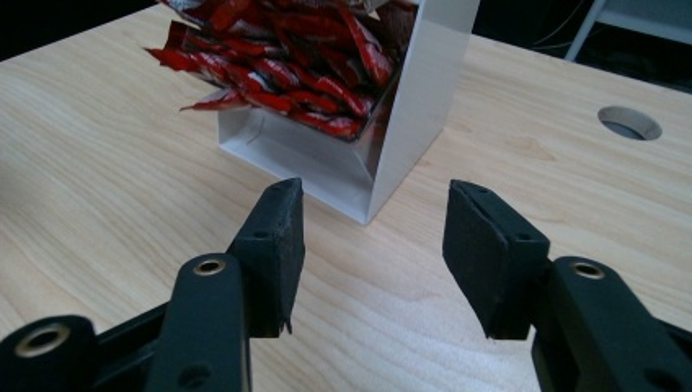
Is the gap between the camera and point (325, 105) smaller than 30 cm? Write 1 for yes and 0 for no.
1

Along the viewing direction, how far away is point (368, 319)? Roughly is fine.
19 cm

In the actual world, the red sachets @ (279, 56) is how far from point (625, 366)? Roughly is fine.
17 cm

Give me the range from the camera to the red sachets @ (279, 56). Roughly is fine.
18 cm

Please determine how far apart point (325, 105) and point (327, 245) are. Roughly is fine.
9 cm

